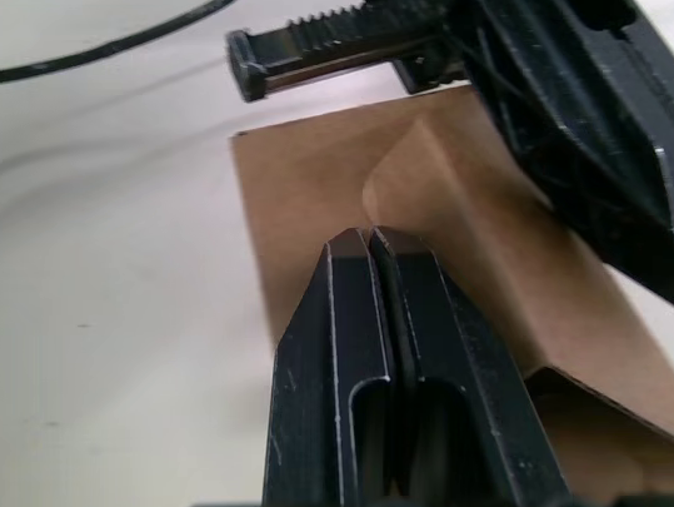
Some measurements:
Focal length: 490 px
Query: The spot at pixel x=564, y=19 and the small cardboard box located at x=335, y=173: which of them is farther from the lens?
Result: the small cardboard box located at x=335, y=173
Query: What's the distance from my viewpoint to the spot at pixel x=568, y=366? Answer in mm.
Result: 80 mm
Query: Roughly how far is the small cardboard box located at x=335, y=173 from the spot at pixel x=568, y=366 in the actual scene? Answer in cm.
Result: 6.2 cm
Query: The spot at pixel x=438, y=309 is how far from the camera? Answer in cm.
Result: 7.2 cm
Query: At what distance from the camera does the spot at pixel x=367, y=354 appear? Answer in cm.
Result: 6.4 cm
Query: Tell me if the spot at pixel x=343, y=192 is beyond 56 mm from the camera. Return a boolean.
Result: true
